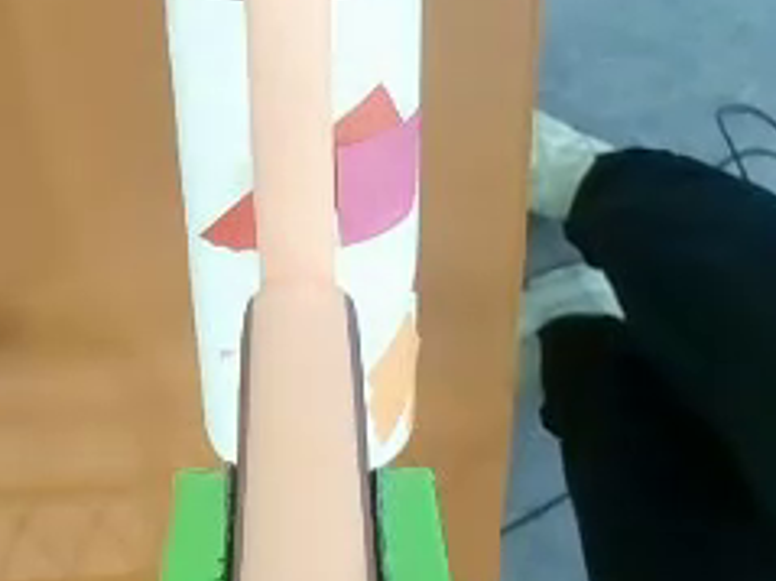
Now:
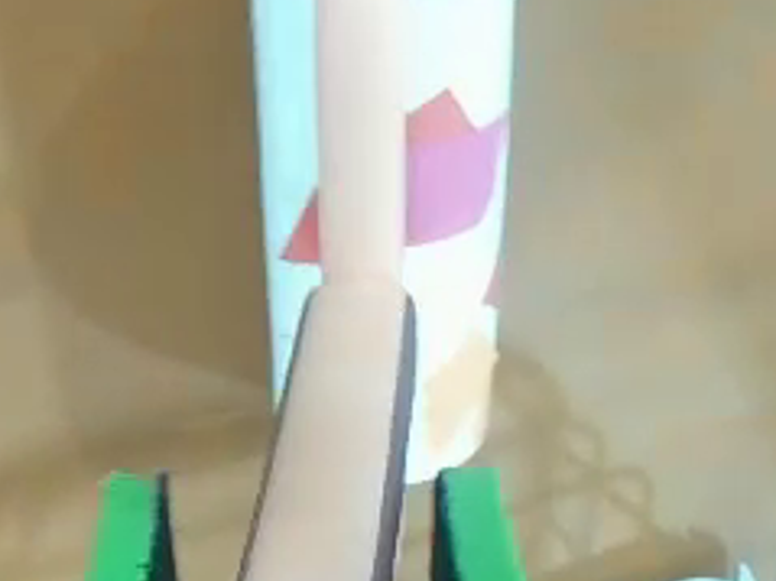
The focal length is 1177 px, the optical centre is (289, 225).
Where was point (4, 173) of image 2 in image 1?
out of view
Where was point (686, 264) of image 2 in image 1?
hidden
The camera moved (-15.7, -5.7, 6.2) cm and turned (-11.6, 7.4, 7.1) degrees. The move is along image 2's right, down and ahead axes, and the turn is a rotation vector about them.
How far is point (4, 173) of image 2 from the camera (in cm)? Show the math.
Same point in image 1: out of view, so can't triangulate
Depth by eye ~ 20.9 cm
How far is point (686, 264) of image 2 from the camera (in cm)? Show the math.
Same point in image 1: hidden, so can't triangulate
Depth by eye ~ 29.2 cm
